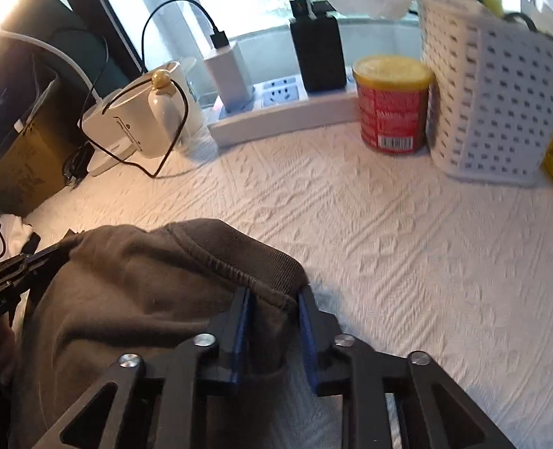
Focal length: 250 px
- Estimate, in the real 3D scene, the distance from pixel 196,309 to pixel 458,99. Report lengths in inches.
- 7.2 inches
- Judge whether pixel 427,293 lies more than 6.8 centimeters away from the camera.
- yes
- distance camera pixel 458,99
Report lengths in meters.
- 0.100 meters
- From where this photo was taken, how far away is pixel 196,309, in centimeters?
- 11.8 centimeters
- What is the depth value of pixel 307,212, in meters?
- 0.162 meters
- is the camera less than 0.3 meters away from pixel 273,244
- yes
